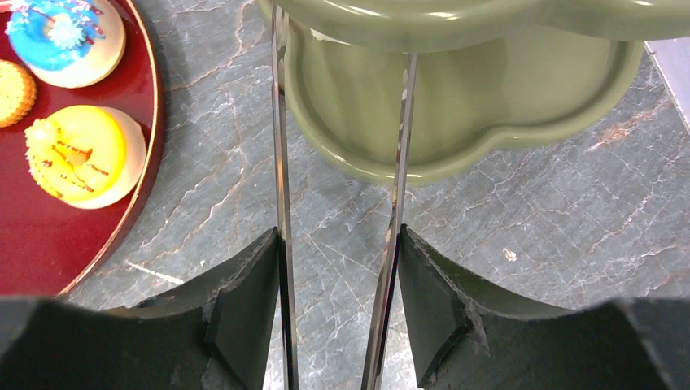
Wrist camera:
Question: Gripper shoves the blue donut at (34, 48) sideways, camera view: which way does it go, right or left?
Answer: left

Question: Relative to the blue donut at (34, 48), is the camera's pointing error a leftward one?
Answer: no

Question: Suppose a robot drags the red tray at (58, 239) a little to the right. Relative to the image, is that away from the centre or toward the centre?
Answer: toward the centre

